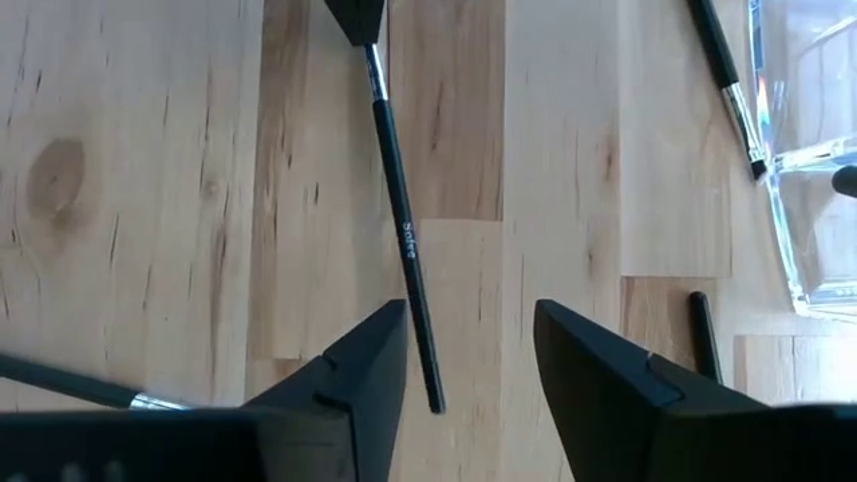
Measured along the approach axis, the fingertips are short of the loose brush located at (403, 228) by 4.6 cm.
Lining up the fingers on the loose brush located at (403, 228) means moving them 2.2 cm to the left and 0.8 cm up.
